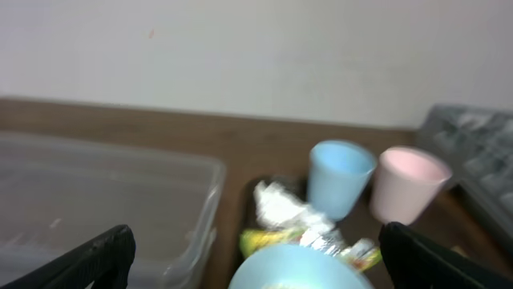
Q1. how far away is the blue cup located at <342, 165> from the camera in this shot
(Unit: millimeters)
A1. Depth: 355 mm.

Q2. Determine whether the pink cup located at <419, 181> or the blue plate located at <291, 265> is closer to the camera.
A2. The blue plate, by the look of it.

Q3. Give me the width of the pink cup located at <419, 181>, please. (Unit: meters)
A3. It measures about 0.073 m.

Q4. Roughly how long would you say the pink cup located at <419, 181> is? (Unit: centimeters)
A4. Around 10.9 cm long.

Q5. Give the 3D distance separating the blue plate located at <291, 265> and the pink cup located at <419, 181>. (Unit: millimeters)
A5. 175 mm or so.

